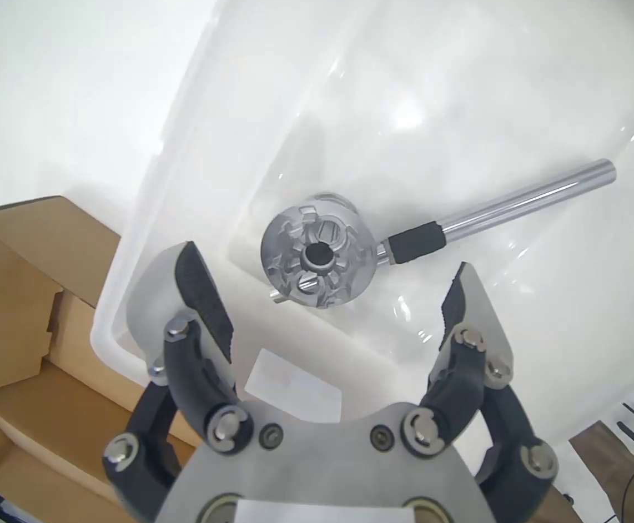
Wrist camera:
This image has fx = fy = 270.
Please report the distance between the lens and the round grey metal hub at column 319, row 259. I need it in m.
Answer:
0.131 metres.
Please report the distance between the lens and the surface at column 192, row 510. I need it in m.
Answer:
0.051 metres.
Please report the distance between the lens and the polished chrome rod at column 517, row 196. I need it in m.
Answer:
0.161 metres.
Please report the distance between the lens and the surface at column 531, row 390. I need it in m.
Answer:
0.230 metres.
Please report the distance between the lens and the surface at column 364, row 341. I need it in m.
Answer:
0.220 metres.
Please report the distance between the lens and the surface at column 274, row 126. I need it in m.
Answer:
0.159 metres.
